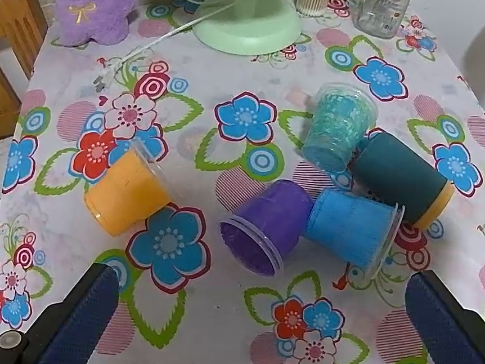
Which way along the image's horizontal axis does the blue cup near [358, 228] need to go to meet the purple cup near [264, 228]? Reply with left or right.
left
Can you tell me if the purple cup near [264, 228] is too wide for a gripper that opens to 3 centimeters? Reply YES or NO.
YES
